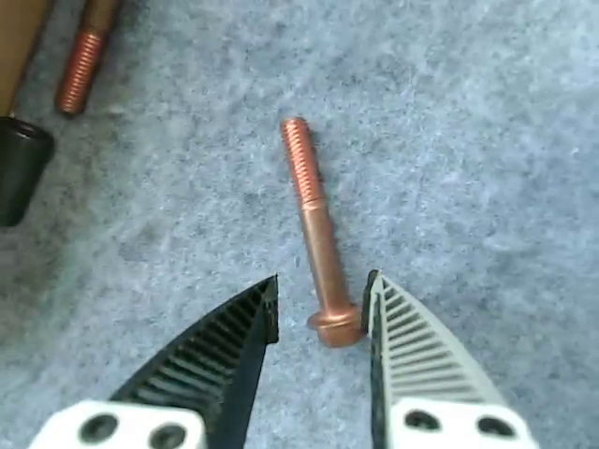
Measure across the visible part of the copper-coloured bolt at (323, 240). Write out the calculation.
Physical size ≈ 7.4 cm
Opposite edges: (308, 127), (338, 346)
Size in pixels = √((338 − 308)² + (346 − 127)²) = 221 px
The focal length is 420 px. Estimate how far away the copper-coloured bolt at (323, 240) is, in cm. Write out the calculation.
Depth = focal length × physical size ÷ size in pixels = 420 × 7.4 ÷ 221 = 14.1 cm
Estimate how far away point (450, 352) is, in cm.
9.3
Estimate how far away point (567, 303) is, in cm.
13.9
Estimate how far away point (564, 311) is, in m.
0.139
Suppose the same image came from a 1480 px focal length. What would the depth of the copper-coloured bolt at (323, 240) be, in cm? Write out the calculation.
Depth = focal length × physical size ÷ size in pixels = 1480 × 7.4 ÷ 221 = 49.6 cm
